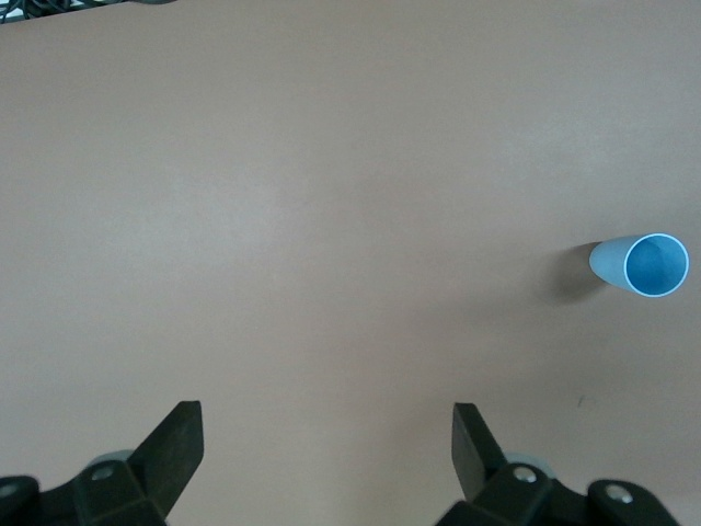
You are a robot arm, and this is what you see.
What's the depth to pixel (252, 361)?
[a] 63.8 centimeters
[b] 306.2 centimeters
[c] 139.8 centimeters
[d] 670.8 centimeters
a
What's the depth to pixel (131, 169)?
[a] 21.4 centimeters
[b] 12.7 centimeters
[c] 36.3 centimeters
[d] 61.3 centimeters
d
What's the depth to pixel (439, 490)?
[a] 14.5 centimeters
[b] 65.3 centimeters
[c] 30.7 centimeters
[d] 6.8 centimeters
b
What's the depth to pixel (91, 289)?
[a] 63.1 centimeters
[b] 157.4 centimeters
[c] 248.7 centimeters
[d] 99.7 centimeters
a
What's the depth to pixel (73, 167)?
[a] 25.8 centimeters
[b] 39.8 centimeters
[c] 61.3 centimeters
c
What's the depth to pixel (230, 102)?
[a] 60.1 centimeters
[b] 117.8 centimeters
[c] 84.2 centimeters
a
